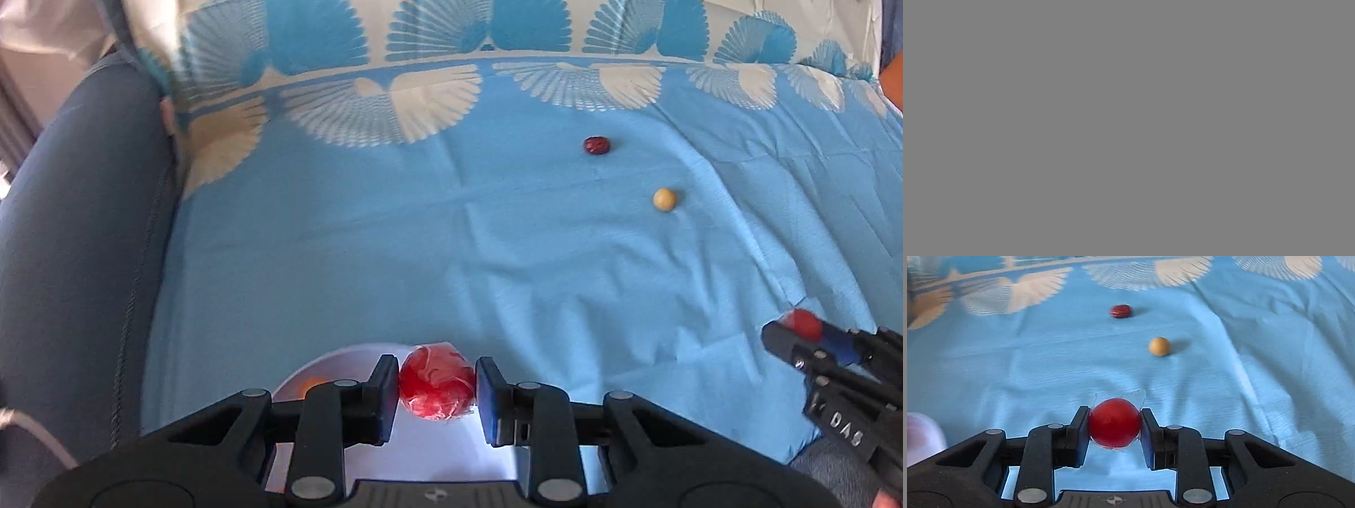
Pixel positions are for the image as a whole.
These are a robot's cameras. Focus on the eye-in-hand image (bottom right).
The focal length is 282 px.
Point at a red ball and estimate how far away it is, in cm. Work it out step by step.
Location: (1115, 423)
Endpoints: (1115, 398), (1115, 449)
Size in pixels = 449 - 398 = 51 px
Real size ~ 2.4 cm
Distance = focal length * real size / size in pixels = 282 * 2.4 / 51 = 13.3 cm
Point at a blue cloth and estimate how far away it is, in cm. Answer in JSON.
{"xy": [1268, 378], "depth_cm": 30.1}
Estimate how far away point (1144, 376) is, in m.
0.339
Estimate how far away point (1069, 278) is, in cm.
55.6
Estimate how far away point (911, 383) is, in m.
0.374
